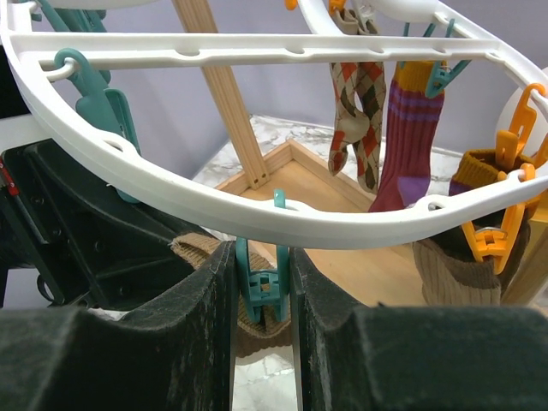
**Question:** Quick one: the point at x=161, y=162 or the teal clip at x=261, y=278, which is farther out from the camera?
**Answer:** The point at x=161, y=162.

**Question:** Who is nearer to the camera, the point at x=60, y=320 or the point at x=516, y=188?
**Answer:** The point at x=60, y=320.

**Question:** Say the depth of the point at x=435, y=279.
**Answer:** 26 cm.

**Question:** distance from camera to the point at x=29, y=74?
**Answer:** 13 cm.

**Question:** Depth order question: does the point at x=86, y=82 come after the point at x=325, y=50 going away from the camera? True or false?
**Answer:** False.

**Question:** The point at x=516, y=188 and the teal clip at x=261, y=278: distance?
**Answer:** 12 cm.

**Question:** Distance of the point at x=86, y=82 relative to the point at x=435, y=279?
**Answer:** 26 cm.

